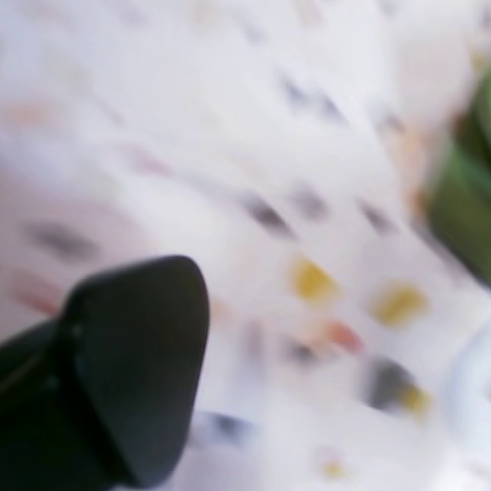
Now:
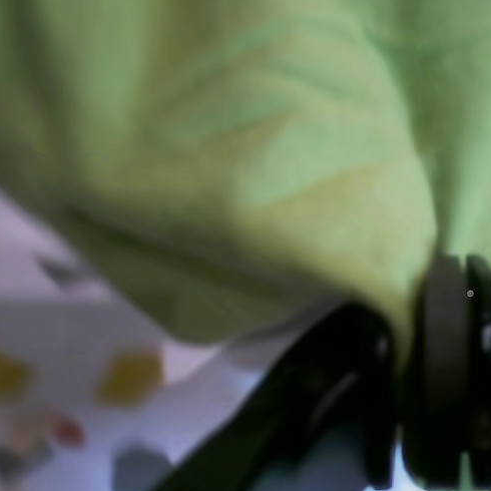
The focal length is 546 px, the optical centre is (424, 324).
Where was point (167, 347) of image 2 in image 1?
[440, 290]
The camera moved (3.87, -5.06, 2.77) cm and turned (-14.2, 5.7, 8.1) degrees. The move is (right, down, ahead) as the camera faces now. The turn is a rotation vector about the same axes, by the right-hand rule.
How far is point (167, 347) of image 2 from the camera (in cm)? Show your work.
Match in image 1: (440, 290)
Lens distortion: small
Corrected for the turn = (440, 290) rotated by (14.2, -5.7, -8.1) degrees = (370, 151)
Parallax in x = 370 - 167 = 203 px
Pixels from centre = 370 - 424 = -54 px
Depth = (focal length * move right - pixels from centre * move ahead) / parallax = (546 * 3.87 - (-54) * 2.77) / 203 = (2113.02 - (-149.58)) / 203 = 2262.6 / 203 = 11.1 cm
